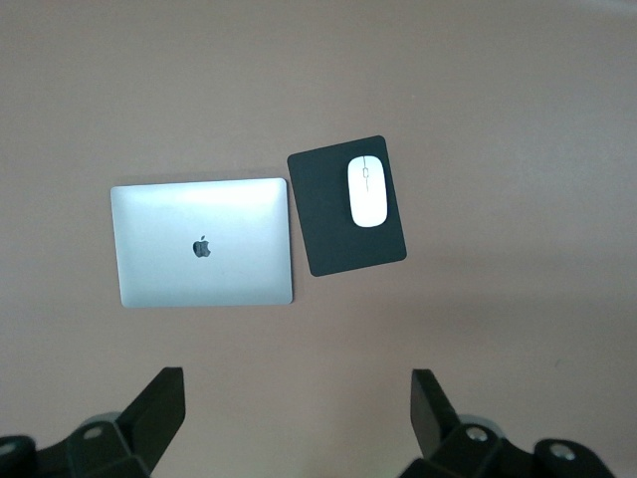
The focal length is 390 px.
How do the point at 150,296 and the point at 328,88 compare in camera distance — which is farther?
the point at 150,296

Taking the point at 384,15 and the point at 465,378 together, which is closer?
the point at 384,15

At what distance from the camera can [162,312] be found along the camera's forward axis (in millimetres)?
682

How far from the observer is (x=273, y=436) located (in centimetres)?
69.4

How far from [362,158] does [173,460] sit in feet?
2.114

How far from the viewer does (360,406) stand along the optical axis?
678mm

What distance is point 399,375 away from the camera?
668 millimetres

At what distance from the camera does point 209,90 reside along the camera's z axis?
2.093 ft

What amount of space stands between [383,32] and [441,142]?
19.9 cm

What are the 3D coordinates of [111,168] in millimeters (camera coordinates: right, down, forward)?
(-362, -129, 662)

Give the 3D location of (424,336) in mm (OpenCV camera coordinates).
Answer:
(176, 159, 658)

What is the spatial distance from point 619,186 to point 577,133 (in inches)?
4.30

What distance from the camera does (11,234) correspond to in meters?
0.684

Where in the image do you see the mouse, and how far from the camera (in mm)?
(365, 191), 611 mm

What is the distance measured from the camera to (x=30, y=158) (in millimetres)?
668

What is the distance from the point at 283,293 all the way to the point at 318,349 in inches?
4.58

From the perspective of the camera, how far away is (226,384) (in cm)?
68.9

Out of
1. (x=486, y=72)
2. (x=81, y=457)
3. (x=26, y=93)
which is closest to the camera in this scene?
(x=81, y=457)
